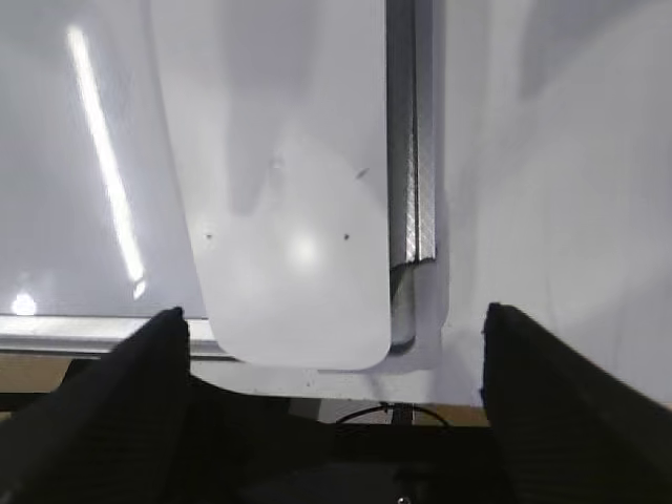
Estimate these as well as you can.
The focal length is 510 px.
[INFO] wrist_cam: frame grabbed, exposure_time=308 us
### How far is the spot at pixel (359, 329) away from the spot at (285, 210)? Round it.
That's roughly 5 cm.

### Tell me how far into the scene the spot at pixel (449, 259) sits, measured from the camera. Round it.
Approximately 20 cm.

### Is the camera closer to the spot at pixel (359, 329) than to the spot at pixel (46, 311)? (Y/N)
Y

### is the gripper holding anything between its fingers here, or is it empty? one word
Empty

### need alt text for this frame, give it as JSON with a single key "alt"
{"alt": "Wrist camera view of a white rounded panel and a metal strip on a glossy pale surface, with dark gripper fingers at the lower edges"}

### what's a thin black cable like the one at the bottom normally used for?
A cable like that normally carries power or signals between devices.

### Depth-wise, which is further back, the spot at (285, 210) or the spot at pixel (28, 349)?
The spot at pixel (28, 349) is the more distant one.

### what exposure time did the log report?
308 us

